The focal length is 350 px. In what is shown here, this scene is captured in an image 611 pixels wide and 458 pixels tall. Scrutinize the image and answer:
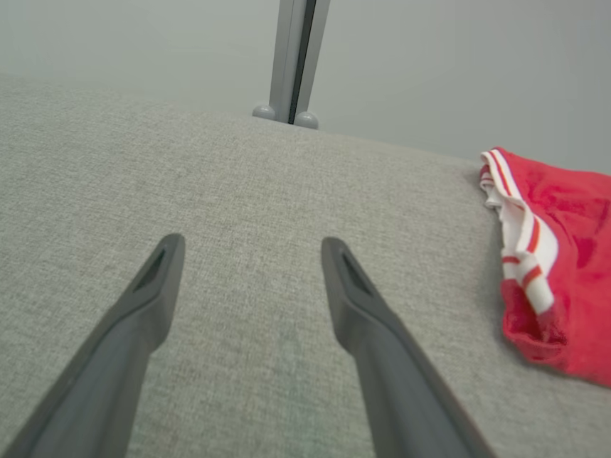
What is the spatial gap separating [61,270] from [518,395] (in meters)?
0.188

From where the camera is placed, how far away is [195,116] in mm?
272

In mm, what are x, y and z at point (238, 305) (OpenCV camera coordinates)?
(-27, 31, 140)

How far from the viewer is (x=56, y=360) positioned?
0.358 ft

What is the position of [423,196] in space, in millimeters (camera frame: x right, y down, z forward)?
(74, -21, 233)

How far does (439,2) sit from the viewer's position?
0.444 metres

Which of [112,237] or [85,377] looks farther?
[112,237]

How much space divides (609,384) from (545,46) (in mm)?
460

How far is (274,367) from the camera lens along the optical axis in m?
0.126

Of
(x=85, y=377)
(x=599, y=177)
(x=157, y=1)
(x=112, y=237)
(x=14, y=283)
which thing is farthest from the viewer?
(x=157, y=1)

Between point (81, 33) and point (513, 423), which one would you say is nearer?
point (513, 423)

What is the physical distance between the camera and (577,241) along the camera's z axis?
18.5 cm

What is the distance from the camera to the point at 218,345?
0.126m

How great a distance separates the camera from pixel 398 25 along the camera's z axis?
0.467 m

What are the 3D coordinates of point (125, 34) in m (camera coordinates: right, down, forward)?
(-0.283, -0.309, 0.508)

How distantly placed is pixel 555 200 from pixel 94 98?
34.3 cm

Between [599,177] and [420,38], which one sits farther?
[420,38]

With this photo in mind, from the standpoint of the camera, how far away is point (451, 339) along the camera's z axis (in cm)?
15.2

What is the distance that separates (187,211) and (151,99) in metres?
0.172

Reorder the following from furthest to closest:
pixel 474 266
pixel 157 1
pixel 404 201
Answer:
pixel 157 1, pixel 404 201, pixel 474 266

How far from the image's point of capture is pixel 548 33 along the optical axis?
45.1cm

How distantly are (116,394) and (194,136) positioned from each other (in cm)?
21.2

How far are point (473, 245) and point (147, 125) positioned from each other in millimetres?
227
